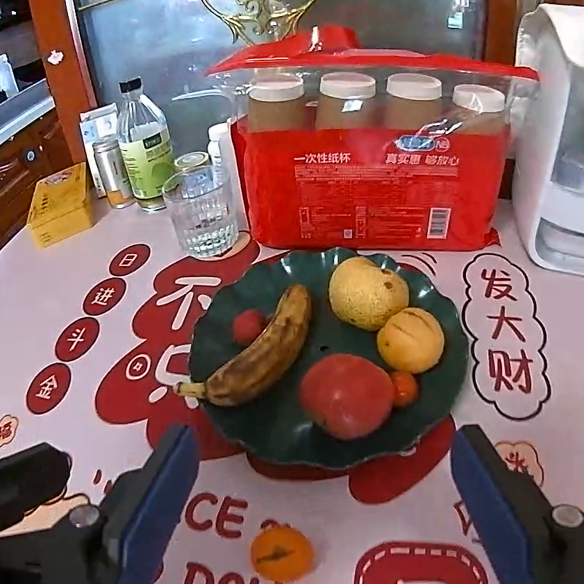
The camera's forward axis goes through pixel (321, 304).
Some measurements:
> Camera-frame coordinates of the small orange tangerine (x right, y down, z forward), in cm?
-2.6, 14.3, 23.0
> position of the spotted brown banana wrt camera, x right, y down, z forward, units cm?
-4.7, 2.9, 33.1
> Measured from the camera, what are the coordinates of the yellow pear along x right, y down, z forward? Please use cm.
3.7, -2.1, 34.7
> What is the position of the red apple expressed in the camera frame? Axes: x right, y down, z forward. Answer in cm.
1.6, 5.2, 28.1
